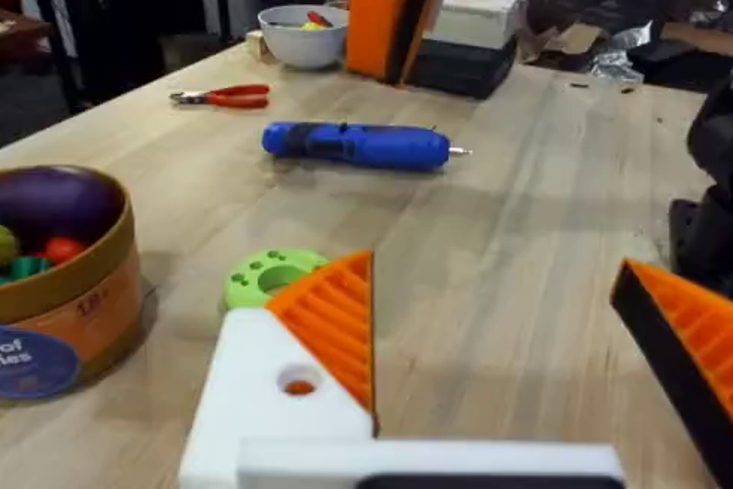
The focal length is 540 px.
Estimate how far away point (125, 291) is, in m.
0.344
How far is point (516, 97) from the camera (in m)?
0.797
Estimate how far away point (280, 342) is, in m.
0.142
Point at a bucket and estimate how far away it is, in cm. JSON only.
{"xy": [35, 333], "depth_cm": 29.9}
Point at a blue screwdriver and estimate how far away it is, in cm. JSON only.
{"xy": [382, 146], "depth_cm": 57.5}
